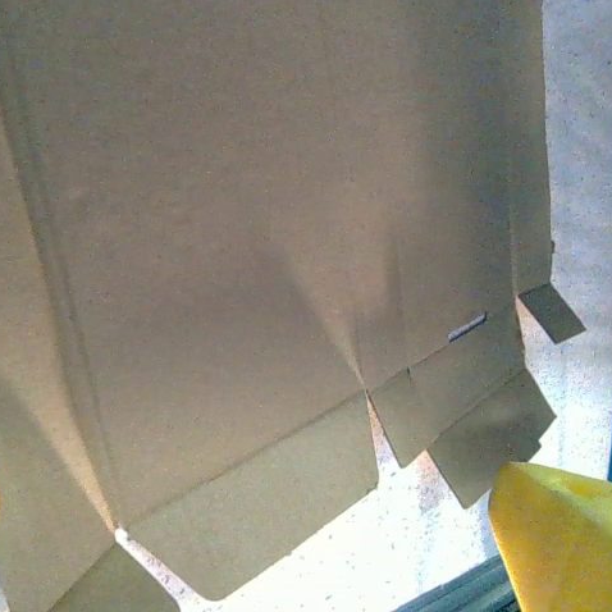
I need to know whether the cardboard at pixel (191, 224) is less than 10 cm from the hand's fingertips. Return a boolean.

false

